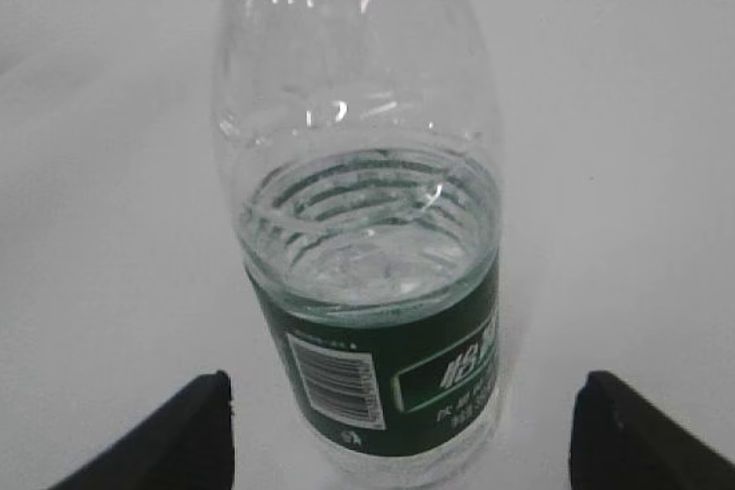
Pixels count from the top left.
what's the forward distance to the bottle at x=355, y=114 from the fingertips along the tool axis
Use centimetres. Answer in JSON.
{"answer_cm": 23.3}
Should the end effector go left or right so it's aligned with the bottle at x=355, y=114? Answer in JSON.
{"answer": "left"}
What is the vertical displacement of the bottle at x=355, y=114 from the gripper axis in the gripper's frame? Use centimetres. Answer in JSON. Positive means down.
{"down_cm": -0.2}
